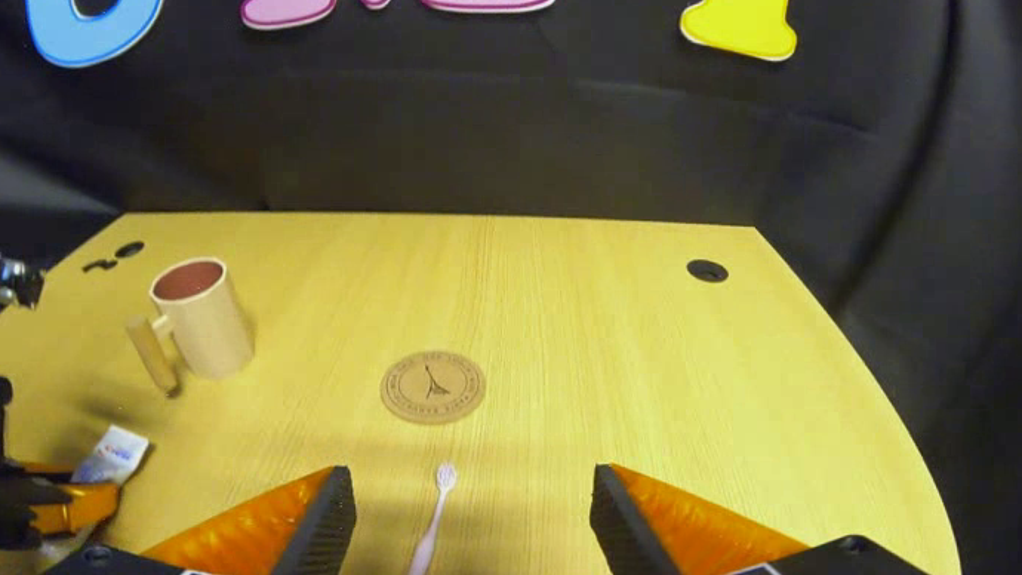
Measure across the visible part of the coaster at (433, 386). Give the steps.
Actual size ≈ 8.9 cm
Opposite edges: (381, 387), (485, 387)
Size in pixels = 485 - 381 = 104 px
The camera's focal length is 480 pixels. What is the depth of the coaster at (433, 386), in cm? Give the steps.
Distance from the camera = focal length × actual size / size in pixels = 480 × 8.9 / 104 = 41.1 cm
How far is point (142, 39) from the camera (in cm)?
46.2
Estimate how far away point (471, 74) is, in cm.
51.4
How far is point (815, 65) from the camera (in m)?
0.422
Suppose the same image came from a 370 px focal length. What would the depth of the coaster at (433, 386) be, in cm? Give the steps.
Distance from the camera = focal length × actual size / size in pixels = 370 × 8.9 / 104 = 31.7 cm
